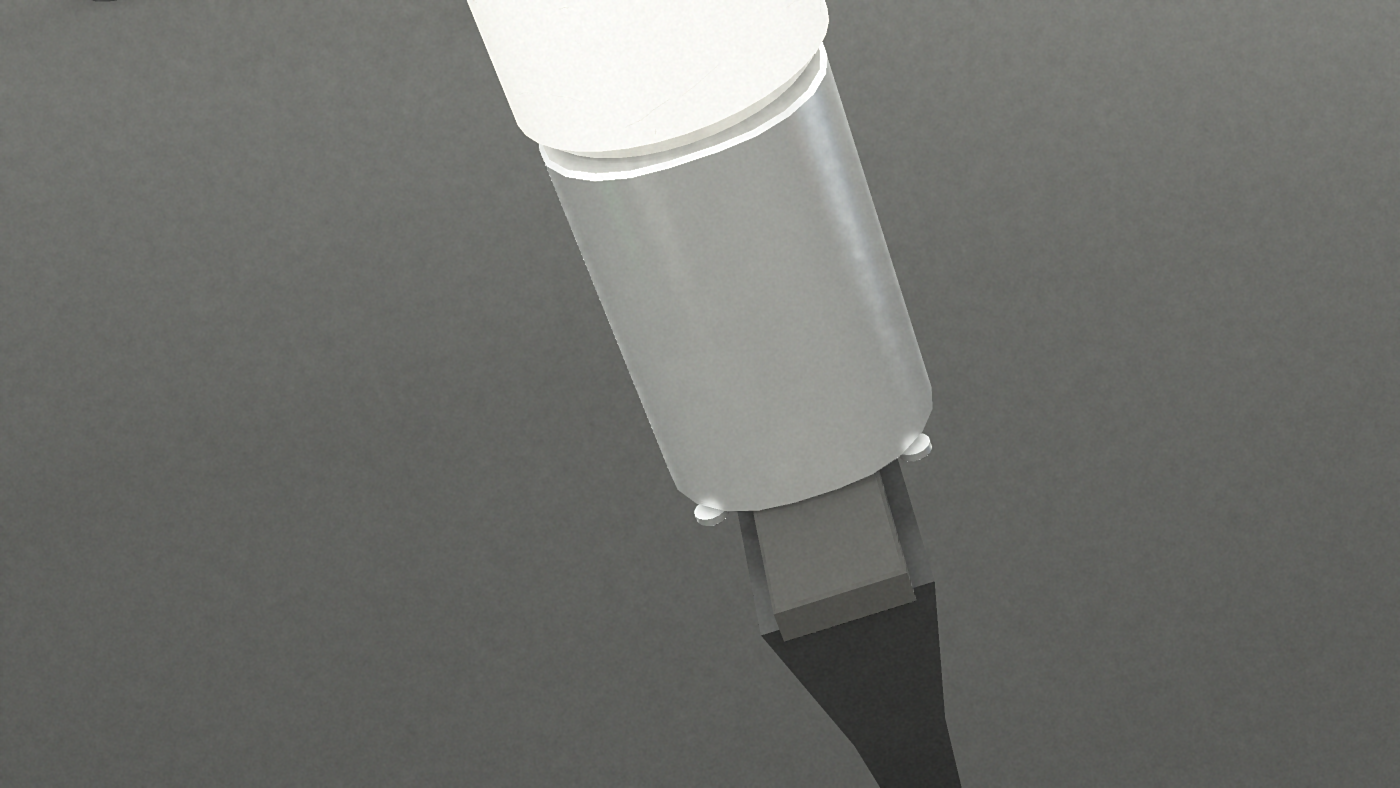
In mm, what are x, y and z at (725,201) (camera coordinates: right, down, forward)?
(3, -25, 294)

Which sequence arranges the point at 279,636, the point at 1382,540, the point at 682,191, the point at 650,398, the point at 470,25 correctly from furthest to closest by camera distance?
the point at 470,25 > the point at 1382,540 > the point at 279,636 > the point at 650,398 > the point at 682,191

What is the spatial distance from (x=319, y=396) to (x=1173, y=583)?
44.7 cm

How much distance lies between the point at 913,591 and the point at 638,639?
607 mm

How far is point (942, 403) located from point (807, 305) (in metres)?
0.829

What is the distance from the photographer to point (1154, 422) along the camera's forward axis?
1.099m

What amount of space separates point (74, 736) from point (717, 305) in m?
0.606

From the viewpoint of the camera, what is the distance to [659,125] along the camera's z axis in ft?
0.944

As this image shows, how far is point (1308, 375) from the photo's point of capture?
1.152 meters

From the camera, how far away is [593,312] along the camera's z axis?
4.121 feet

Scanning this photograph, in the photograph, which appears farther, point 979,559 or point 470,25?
point 470,25

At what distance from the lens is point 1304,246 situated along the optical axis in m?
1.339

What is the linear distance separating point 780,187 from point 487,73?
58.63 inches

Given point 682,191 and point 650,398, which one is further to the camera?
point 650,398

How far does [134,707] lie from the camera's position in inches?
33.93

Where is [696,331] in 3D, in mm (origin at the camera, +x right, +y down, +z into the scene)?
(0, -8, 305)

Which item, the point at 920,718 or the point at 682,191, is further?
the point at 920,718

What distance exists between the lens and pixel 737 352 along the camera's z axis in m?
0.306

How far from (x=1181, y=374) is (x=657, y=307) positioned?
2.914ft

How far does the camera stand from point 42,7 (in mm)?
2004

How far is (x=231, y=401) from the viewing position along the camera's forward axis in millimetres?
1145

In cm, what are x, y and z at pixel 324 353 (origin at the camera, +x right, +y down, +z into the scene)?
(-19.9, -2.1, 120.5)

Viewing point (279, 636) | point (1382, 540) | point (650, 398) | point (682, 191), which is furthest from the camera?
point (1382, 540)
